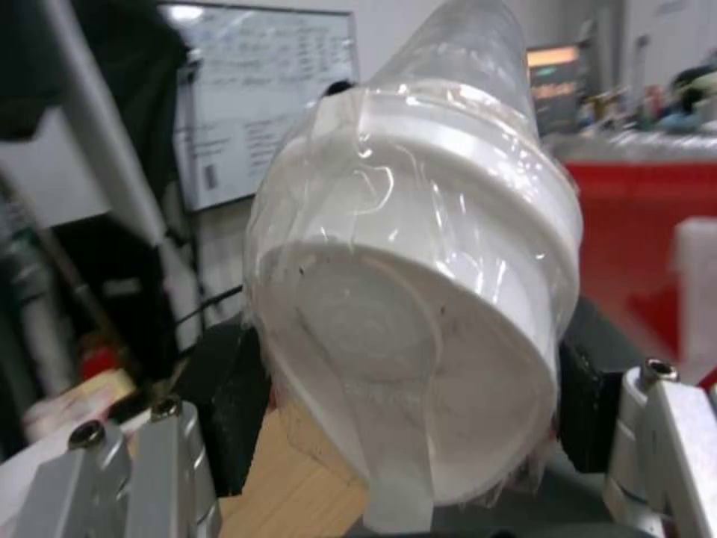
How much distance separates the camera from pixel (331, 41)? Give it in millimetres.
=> 2195
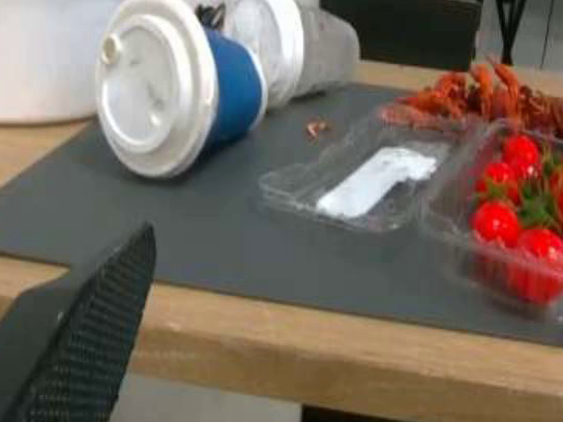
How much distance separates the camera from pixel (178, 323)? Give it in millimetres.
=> 228
